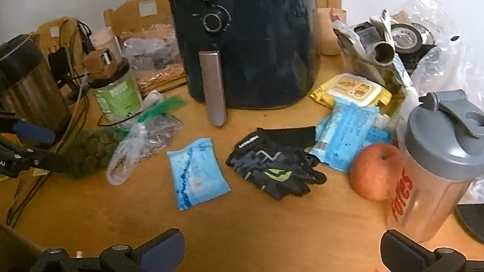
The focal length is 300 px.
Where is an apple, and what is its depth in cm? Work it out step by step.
Position in the image: (374, 171)
Endpoints: (365, 199), (386, 143)
Size in the image = √((386 - 365)² + (199 - 143)²) = 60 px
Physical size ≈ 7.7 cm
Depth = focal length · physical size / size in the image = 300 · 7.7 / 60 = 38.5 cm
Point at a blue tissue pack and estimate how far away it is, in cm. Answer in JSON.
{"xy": [197, 173], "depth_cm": 42.8}
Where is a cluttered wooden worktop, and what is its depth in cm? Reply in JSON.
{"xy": [288, 254], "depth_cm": 34.9}
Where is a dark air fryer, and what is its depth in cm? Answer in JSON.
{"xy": [244, 29], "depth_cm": 41.8}
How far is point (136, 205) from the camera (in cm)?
41.1
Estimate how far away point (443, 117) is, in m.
0.233
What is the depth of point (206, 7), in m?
0.399
